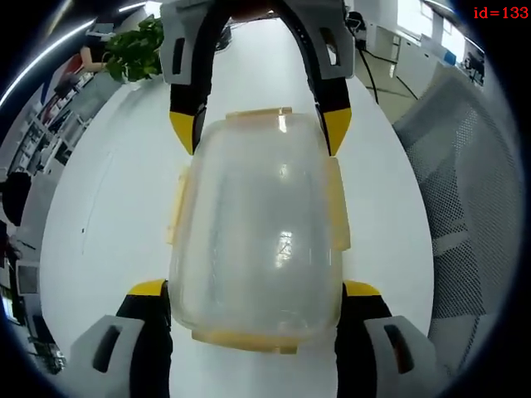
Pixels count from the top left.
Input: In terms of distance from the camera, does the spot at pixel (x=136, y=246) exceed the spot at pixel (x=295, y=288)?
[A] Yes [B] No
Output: [A] Yes
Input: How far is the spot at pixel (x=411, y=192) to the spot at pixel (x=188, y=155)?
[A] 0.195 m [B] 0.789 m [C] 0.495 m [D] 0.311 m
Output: [D] 0.311 m
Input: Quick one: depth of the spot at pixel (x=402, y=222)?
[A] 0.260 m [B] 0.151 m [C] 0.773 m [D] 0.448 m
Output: [B] 0.151 m
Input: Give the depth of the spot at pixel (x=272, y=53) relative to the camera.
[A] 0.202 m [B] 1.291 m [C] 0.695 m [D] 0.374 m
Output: [D] 0.374 m
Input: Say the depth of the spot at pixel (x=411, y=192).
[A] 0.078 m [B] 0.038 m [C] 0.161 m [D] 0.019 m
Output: [C] 0.161 m
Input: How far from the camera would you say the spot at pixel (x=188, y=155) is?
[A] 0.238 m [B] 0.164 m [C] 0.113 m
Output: [A] 0.238 m
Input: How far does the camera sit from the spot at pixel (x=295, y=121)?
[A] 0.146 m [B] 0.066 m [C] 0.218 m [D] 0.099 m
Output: [A] 0.146 m
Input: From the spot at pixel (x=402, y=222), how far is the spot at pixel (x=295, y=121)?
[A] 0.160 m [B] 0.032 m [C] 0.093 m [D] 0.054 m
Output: [A] 0.160 m
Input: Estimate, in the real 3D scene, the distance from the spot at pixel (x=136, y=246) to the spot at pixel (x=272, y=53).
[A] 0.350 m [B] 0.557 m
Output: [B] 0.557 m
